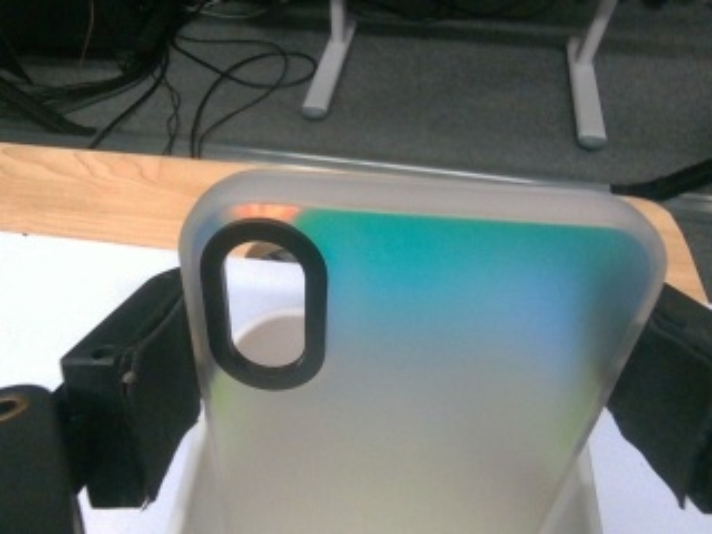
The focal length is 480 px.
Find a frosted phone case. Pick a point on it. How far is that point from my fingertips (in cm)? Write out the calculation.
Where the fingertips would meet: pixel (386, 302), depth ≈ 11.2 cm
Frosted phone case: pixel (486, 283), depth ≈ 6.9 cm
Ahead = object depth - fingertip depth = 6.9 - 11.2 = -4.3 cm
Right of the fingertips ≈ 1.1 cm
Down from the fingertips ≈ -0.6 cm
Straight-line distance = sqrt(ahead^2 + right^2 + down^2) = sqrt((-4.3)^2 + 1.1^2 + (-0.6)^2) = 4.5 cm
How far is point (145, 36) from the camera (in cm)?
143.4
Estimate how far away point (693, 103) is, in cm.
139.9
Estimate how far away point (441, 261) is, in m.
0.067
